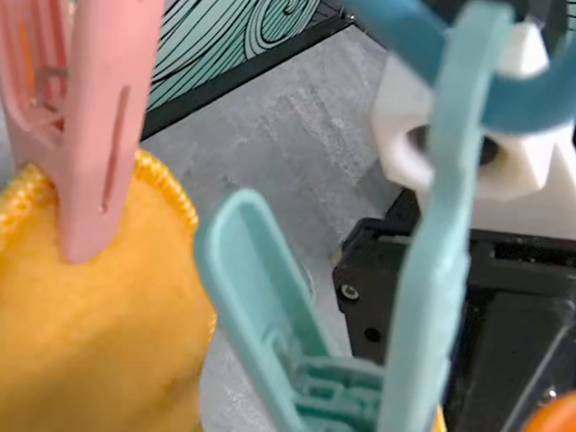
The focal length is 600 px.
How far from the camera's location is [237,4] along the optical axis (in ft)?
2.063

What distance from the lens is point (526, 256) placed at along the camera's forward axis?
0.189m

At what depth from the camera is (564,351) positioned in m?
0.168

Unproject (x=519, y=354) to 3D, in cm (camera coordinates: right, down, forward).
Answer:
(6.3, 3.6, 16.1)

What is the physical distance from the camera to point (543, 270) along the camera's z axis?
0.176 m

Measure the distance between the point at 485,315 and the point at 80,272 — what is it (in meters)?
0.113

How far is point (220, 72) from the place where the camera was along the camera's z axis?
2.189 feet

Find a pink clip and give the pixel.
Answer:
(86, 85)

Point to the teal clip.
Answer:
[363,420]

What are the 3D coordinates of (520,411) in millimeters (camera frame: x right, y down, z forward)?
(61, 48, 154)

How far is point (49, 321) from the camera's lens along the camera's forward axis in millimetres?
143

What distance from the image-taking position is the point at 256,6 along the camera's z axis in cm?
65.7

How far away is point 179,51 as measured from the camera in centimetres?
59.4
